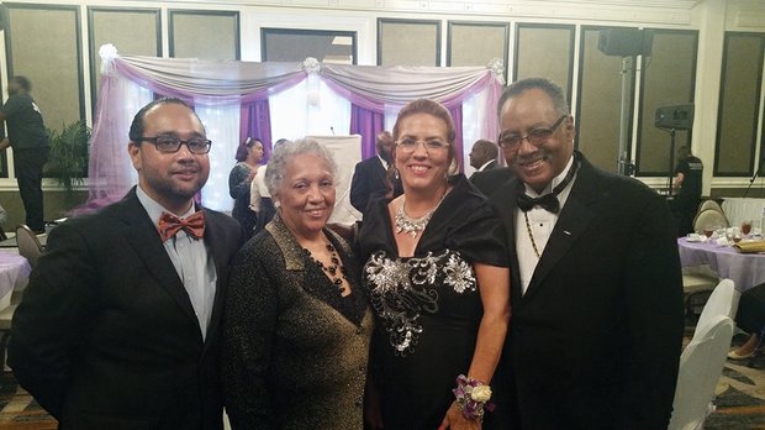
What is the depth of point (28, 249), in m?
3.37
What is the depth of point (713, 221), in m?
5.27
